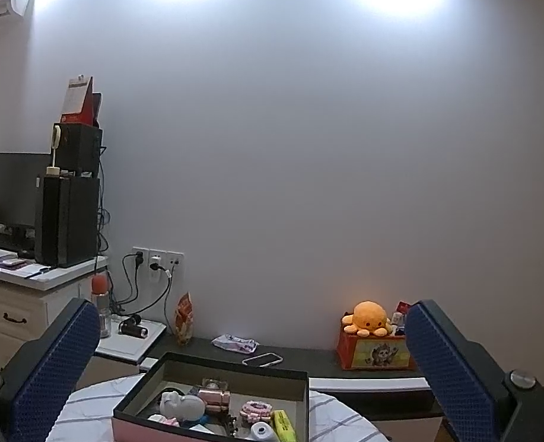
From the viewpoint of this photo, the point at (245, 15) is 1.50m away.
The point at (199, 242) sits 1.56m from the camera.
Relative to the camera, the orange plush octopus at (368, 318) sits at a depth of 1.38m.
The camera's distance to the yellow block at (286, 426) comes out to 0.51m.
The camera is separated from the low dark shelf at (315, 356) by 1.51m.
From the lens, the point at (22, 396) is about 0.07m away.
Between the point at (474, 113) and the point at (484, 378), the one more in the foreground is the point at (484, 378).
